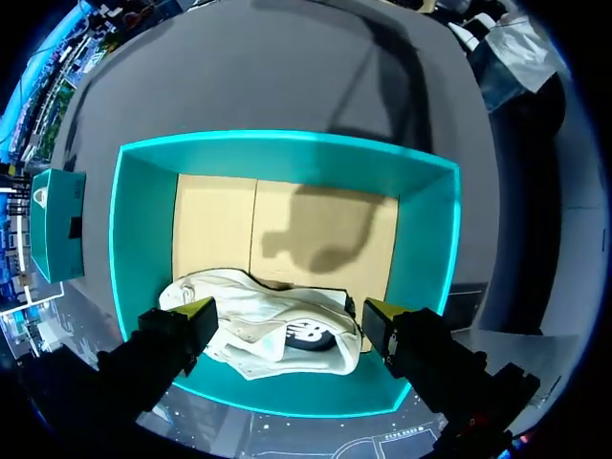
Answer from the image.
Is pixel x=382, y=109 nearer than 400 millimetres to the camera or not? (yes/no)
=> Yes.
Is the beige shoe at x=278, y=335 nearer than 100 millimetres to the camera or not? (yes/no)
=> No.
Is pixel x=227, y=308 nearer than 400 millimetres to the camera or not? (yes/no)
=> Yes.
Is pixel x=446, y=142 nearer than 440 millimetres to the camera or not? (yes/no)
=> Yes.
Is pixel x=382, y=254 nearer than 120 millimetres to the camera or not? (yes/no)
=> No.
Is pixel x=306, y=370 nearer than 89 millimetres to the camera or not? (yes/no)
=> No.
